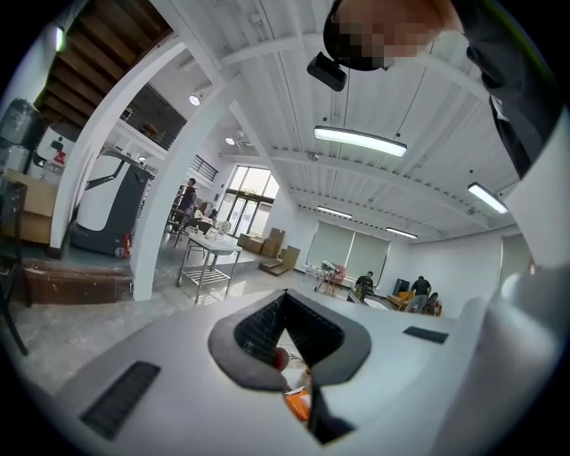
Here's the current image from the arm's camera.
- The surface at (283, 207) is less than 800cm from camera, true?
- yep
